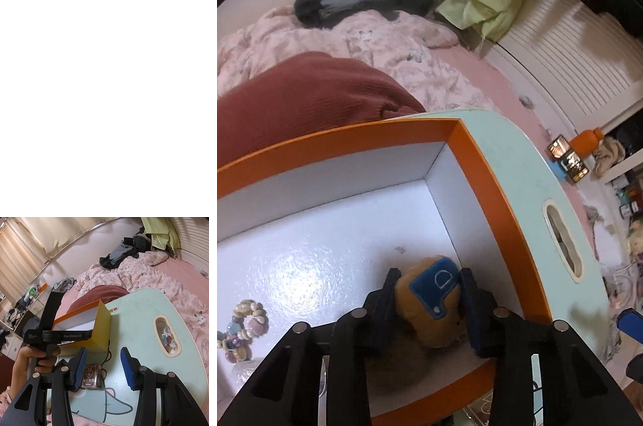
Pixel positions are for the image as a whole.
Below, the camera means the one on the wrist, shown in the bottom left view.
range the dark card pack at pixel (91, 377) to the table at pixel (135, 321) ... 0.169 m
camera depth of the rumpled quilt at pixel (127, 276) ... 0.643 m
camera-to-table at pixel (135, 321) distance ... 0.242 m
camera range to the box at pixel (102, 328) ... 0.237 m
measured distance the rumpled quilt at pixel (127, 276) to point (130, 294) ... 0.397 m
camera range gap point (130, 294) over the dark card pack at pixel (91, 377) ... 0.144 m
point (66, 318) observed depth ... 0.352 m
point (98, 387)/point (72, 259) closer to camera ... Point (98, 387)
